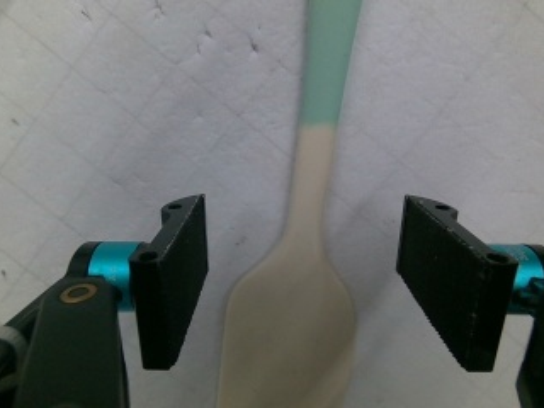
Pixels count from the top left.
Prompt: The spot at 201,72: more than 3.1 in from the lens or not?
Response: yes

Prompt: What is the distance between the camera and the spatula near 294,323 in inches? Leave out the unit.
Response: 4.6

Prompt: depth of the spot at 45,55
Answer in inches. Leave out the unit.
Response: 4.2

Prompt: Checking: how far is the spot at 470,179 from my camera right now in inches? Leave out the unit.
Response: 4.5

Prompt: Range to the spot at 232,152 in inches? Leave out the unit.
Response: 4.4

